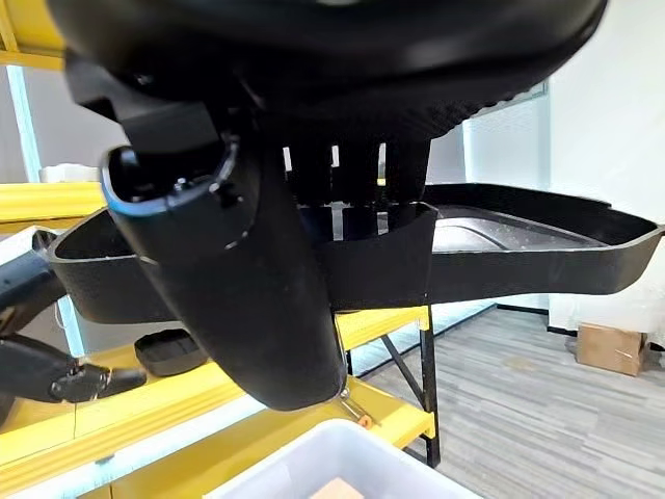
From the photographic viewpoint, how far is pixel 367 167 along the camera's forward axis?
0.354 feet

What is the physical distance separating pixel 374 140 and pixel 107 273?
9.7 cm

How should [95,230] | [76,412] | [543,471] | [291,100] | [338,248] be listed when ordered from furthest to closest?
1. [543,471]
2. [76,412]
3. [95,230]
4. [338,248]
5. [291,100]

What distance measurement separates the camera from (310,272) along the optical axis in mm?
72

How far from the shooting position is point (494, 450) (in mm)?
1167

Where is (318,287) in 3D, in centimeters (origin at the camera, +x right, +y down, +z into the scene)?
(-0.3, 0.7, 7.5)

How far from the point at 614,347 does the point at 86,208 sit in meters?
2.12

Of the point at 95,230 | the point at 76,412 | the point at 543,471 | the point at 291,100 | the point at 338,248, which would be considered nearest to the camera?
the point at 291,100

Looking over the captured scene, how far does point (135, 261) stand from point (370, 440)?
0.56 meters

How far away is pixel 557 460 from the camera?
108.7 cm

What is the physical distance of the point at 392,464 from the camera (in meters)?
0.51

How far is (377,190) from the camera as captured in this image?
4.52 inches

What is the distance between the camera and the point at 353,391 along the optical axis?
109.4 cm

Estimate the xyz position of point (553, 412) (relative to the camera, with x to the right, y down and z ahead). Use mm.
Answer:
(949, 661, 1338)

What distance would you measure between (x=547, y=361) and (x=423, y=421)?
120.2 centimetres

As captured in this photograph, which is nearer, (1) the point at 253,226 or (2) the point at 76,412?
(1) the point at 253,226

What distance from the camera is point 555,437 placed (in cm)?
119.6

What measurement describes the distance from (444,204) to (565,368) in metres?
1.96

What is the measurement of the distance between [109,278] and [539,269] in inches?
5.65

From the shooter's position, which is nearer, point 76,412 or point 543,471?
point 76,412

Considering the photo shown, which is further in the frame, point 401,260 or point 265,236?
point 401,260

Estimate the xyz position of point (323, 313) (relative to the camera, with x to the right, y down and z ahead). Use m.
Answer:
(-0.002, 0.014, 0.078)

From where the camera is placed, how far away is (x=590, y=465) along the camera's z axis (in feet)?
3.42
